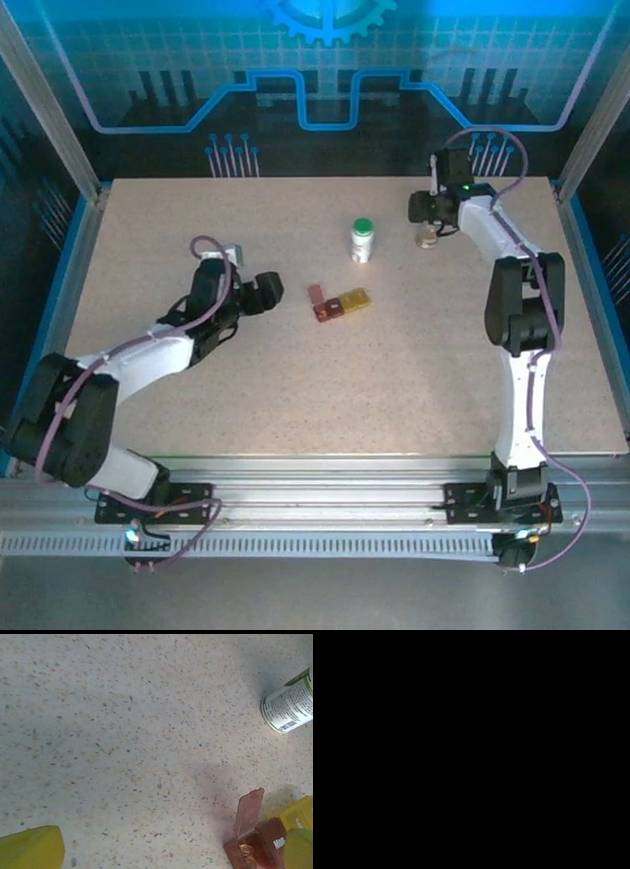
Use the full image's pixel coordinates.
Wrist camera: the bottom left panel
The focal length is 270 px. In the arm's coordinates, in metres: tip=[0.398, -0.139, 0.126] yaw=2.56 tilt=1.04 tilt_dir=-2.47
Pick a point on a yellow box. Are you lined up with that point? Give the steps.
Yellow box: pixel (306, 816)
Going straight down, the gripper lands at: (95, 863)
Offset right in the picture ~ 0.186 m
Offset up in the picture ~ 0.045 m
Picture right, in the arm's axes = (cos(yaw), sin(yaw)) = (cos(2.56), sin(2.56)) = (-0.836, 0.549)
Picture up, in the arm's axes = (-sin(yaw), cos(yaw)) = (-0.549, -0.836)
Move = offset right * picture right + offset up * picture up = 0.186 * (-0.836, 0.549) + 0.045 * (-0.549, -0.836) = (-0.180, 0.064) m
Target = tip + move = (0.398, -0.139) + (-0.180, 0.064) = (0.218, -0.075) m
Length of the move = sqrt((-0.180)**2 + 0.064**2) = 0.191 m
Lined up (within 0.02 m)? 0.191 >= 0.02, so no
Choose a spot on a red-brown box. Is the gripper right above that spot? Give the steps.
Red-brown box: pixel (263, 855)
Going straight down, the gripper lands at: (95, 863)
Offset right in the picture ~ 0.130 m
Offset up in the picture ~ 0.009 m
Picture right, in the arm's axes = (cos(yaw), sin(yaw)) = (cos(2.56), sin(2.56)) = (-0.836, 0.549)
Picture up, in the arm's axes = (-sin(yaw), cos(yaw)) = (-0.549, -0.836)
Move = offset right * picture right + offset up * picture up = 0.130 * (-0.836, 0.549) + 0.009 * (-0.549, -0.836) = (-0.114, 0.064) m
Target = tip + move = (0.398, -0.139) + (-0.114, 0.064) = (0.284, -0.075) m
Length of the move = sqrt((-0.114)**2 + 0.064**2) = 0.131 m
Lined up (within 0.02 m)? 0.131 >= 0.02, so no
